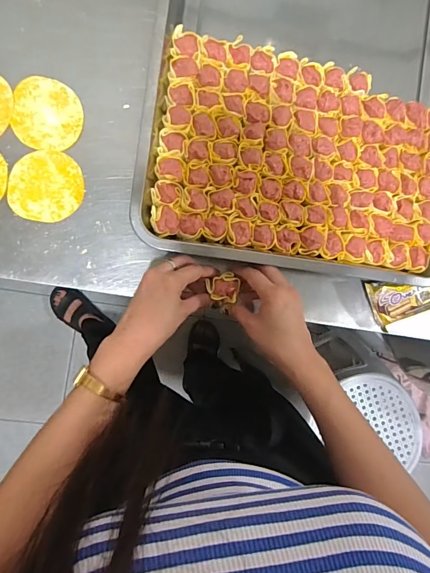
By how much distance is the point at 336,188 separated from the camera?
466 mm

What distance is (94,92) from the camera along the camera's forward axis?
469mm

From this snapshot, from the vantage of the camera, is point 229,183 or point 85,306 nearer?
point 229,183

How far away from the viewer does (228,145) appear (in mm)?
455

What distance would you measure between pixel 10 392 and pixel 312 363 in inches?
44.29

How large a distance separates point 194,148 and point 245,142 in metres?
0.062

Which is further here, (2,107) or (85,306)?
(85,306)

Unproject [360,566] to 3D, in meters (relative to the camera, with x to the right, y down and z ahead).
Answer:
(0.072, 0.137, 0.189)

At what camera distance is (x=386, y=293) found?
487 millimetres

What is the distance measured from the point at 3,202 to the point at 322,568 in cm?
46.7

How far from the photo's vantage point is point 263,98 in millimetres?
463

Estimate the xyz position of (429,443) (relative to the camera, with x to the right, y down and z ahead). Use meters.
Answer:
(0.755, 0.554, 1.348)

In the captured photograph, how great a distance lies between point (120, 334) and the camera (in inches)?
15.87

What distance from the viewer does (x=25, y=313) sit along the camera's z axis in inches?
48.02

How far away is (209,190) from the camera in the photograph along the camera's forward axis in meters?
0.455

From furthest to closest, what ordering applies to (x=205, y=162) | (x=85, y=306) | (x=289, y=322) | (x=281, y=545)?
(x=85, y=306) > (x=205, y=162) > (x=289, y=322) > (x=281, y=545)

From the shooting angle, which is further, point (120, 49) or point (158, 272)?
point (120, 49)

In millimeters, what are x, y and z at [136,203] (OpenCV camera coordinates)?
(-86, -91, 425)

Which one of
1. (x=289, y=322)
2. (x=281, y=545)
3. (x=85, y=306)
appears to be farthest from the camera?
(x=85, y=306)

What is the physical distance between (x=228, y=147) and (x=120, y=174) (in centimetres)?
13.4

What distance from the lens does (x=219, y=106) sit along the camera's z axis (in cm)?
45.3

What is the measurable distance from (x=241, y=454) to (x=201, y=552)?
0.193 metres

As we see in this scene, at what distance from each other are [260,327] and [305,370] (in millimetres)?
65
